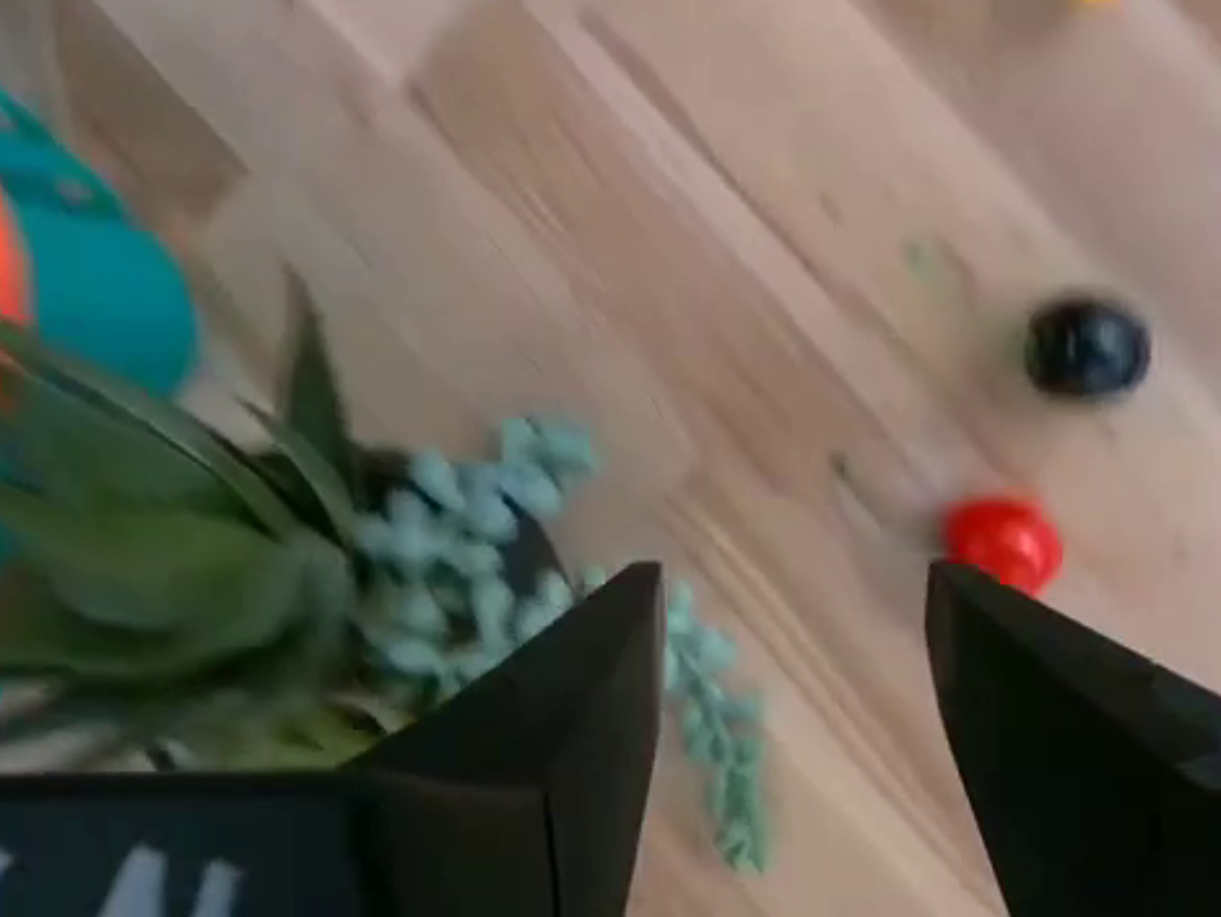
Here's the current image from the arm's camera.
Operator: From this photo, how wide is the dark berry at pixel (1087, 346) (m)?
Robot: About 0.024 m
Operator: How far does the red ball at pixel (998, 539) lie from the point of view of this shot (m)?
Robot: About 0.184 m
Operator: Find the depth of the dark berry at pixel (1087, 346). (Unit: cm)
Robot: About 16.7 cm
